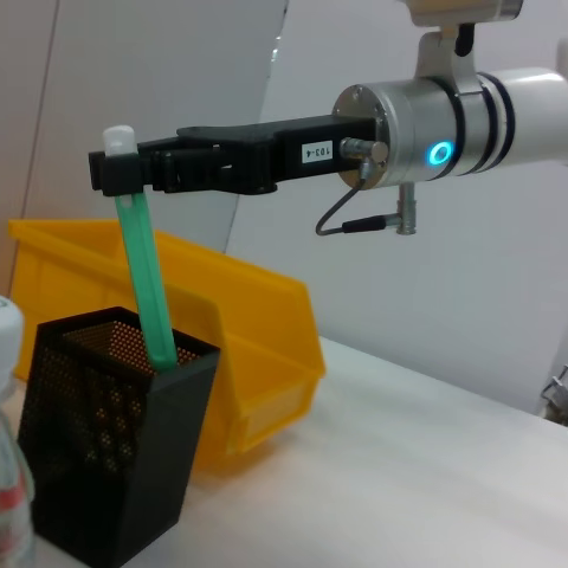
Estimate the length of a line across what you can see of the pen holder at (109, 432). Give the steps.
Real span ≈ 9.6 cm
Edge pixels: (22, 416), (192, 458)
Apparent span = sqrt((192 - 22)^2 + (458 - 416)^2) = 175 px
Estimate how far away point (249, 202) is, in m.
0.919
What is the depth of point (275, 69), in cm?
87.9
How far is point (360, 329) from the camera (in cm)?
88.6
